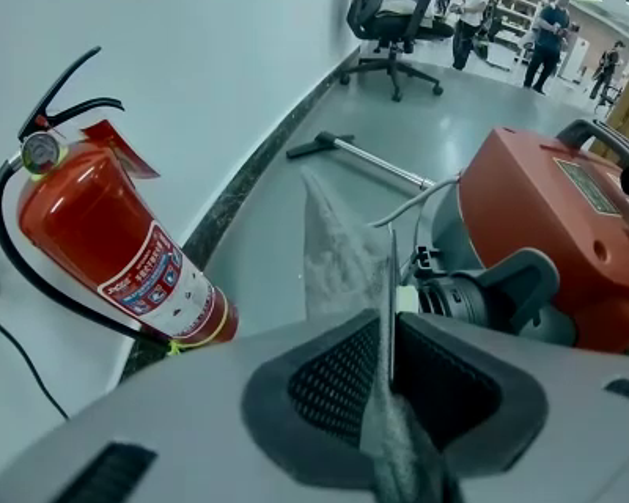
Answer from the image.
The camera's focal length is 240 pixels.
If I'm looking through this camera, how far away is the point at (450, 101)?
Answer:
113.4 cm.
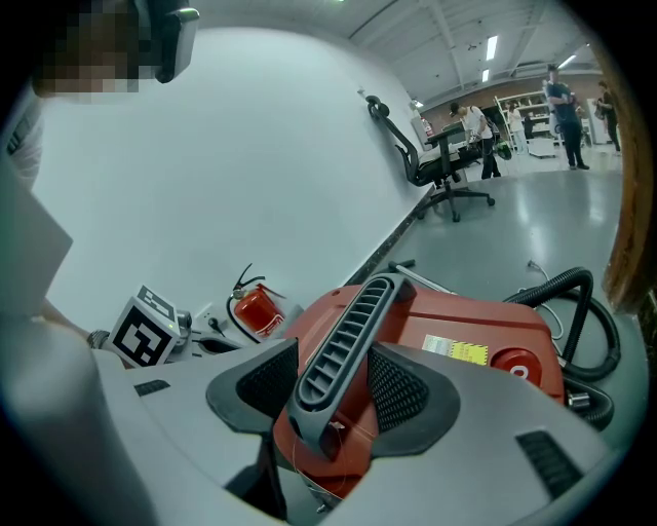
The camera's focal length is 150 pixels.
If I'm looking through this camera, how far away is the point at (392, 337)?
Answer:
12.9 cm.
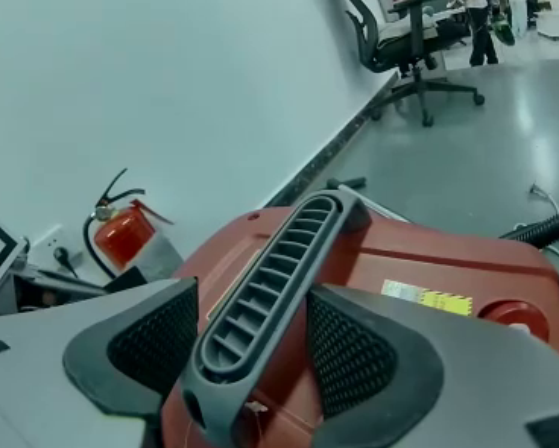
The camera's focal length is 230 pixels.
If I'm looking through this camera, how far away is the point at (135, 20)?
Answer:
39.3 cm.
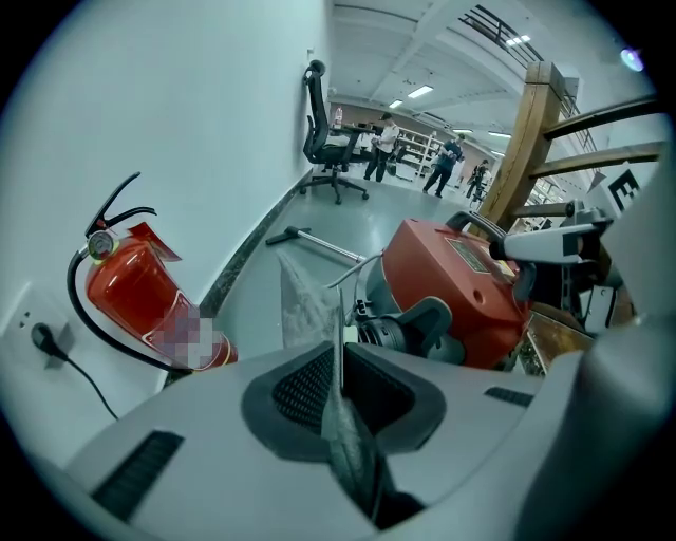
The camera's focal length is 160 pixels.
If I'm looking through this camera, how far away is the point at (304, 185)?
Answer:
140.5 cm.
